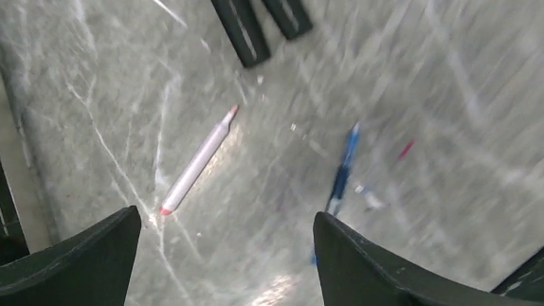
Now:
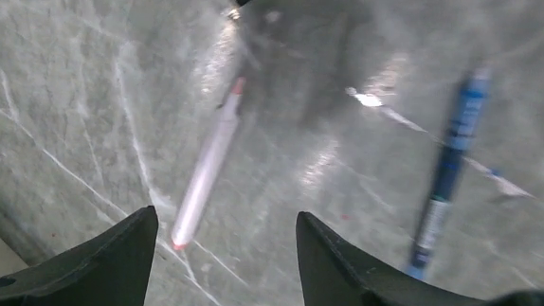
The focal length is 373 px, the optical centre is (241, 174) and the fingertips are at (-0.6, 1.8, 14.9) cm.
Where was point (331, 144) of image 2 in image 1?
[277, 157]
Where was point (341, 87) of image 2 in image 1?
[287, 124]
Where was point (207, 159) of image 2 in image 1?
[202, 153]
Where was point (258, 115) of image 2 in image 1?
[239, 131]
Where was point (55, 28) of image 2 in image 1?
[140, 59]
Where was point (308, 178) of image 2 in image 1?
[260, 177]
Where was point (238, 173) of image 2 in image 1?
[218, 167]
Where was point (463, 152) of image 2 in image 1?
[348, 171]
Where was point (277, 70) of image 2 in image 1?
[256, 108]
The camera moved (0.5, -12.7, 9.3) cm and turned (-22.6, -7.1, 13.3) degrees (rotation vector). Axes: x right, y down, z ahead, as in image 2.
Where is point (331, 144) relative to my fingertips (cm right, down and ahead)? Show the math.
Match in image 1: (277, 157)
Lens distortion: small
Corrected for the turn = (277, 157) rotated by (22.6, 7.1, -13.3) degrees = (307, -18)
Disparity in y = -18 - 144 = -162 px
Pixels from centre = -18 - 174 = -192 px
Depth = (focal length * move down - pixels from centre * move ahead) / disparity = (373 * (-12.7) - (-192) * 9.3) / (-162) = (-4737.1 - (-1785.6)) / (-162) = -2951.5 / (-162) = 18.2 cm
Right of the camera = (x - centre x) * depth / focal length = (331 - 241) * 18.2 / 373 = 4.4 cm
Down from the camera = (y - centre y) * depth / focal length = (144 - 174) * 18.2 / 373 = -1.5 cm
From the fingertips = (right, down, depth) - fingertips = (4.4, -1.5, 18.2) - (-0.6, 1.8, 14.9) = (5.0, -3.3, 3.3) cm
Between the fingers? no
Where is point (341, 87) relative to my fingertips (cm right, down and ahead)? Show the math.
Match in image 1: (287, 124)
Lens distortion: small
Corrected for the turn = (287, 124) rotated by (22.6, 7.1, -13.3) degrees = (312, -63)
Disparity in y = -63 - 87 = -150 px
Pixels from centre = -63 - 174 = -237 px
Depth = (focal length * move down - pixels from centre * move ahead) / disparity = (373 * (-12.7) - (-237) * 9.3) / (-150) = (-4737.1 - (-2204.1)) / (-150) = -2533 / (-150) = 16.9 cm
Right of the camera = (x - centre x) * depth / focal length = (341 - 241) * 16.9 / 373 = 4.5 cm
Down from the camera = (y - centre y) * depth / focal length = (87 - 174) * 16.9 / 373 = -3.9 cm
From the fingertips = (right, down, depth) - fingertips = (4.5, -3.9, 16.9) - (-0.6, 1.8, 14.9) = (5.1, -5.7, 2.0) cm
Between the fingers? no
